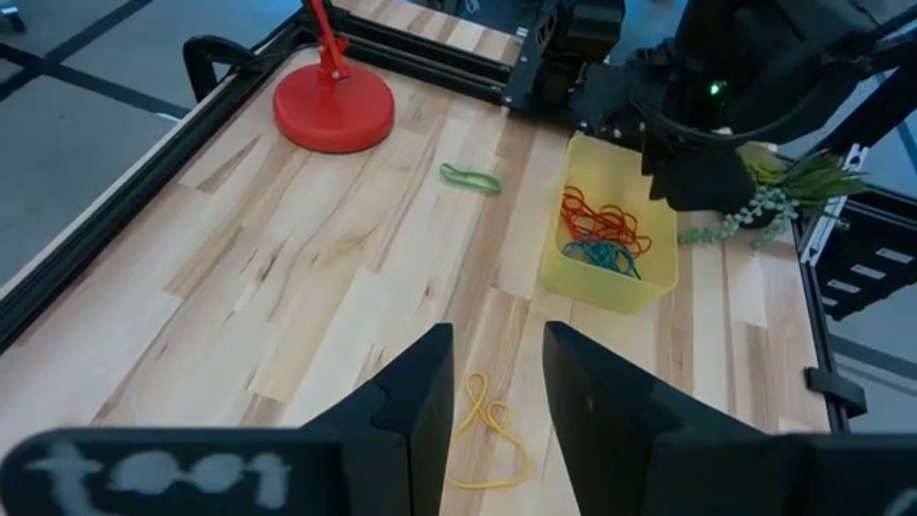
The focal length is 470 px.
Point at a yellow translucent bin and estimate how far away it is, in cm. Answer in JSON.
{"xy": [603, 165], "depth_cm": 62.2}
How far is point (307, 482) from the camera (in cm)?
3.6
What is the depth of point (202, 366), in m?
0.391
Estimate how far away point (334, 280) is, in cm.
45.9
